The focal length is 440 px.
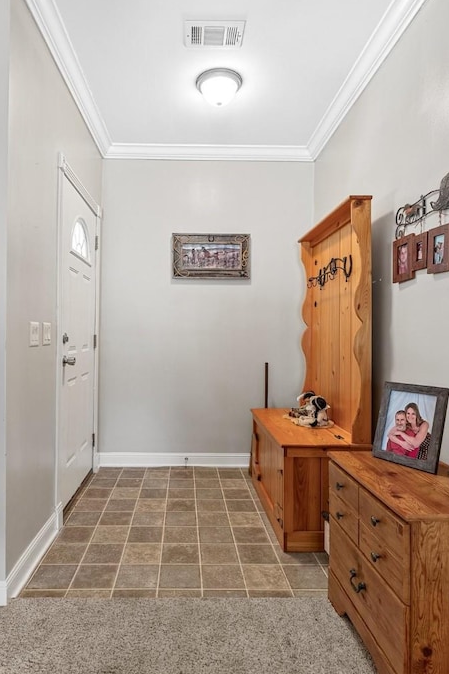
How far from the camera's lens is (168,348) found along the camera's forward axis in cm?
372

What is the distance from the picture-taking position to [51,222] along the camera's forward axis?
7.56ft

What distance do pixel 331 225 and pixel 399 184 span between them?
2.05 ft

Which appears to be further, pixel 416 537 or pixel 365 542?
pixel 365 542

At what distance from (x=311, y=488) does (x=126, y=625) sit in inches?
44.6

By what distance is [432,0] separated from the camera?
1958mm

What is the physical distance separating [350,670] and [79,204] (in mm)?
2825

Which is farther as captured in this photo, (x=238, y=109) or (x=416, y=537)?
(x=238, y=109)

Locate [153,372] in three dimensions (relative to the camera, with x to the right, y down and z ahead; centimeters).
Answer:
(-62, 30, 371)

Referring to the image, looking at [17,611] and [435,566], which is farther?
[17,611]

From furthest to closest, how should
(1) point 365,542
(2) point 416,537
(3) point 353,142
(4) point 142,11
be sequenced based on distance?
1. (3) point 353,142
2. (4) point 142,11
3. (1) point 365,542
4. (2) point 416,537

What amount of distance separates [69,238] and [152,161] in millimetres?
1416

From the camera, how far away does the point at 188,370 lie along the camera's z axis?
374 centimetres

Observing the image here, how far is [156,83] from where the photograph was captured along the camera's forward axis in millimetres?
2733

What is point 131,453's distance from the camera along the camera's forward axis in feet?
12.1

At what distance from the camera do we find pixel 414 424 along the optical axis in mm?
1768

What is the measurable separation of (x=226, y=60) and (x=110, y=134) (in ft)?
4.20

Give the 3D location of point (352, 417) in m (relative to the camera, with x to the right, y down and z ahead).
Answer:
(0.70, 0.45, 2.52)

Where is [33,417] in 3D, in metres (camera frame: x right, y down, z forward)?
(-0.94, 0.39, 2.08)

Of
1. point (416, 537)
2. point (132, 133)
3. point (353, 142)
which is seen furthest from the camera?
point (132, 133)

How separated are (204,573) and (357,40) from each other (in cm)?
286

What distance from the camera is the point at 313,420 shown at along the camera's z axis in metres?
2.75

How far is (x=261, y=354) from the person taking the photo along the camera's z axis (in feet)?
12.4
